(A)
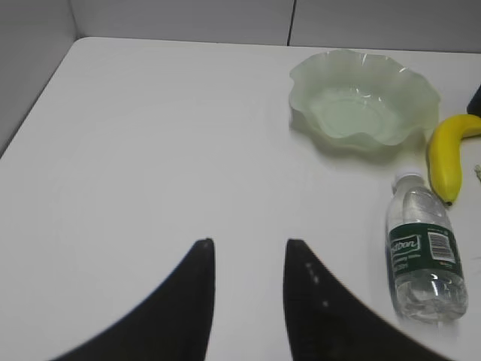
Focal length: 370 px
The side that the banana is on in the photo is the right.
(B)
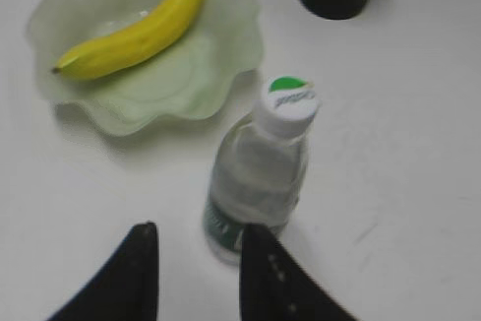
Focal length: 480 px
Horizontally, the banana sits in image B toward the left.
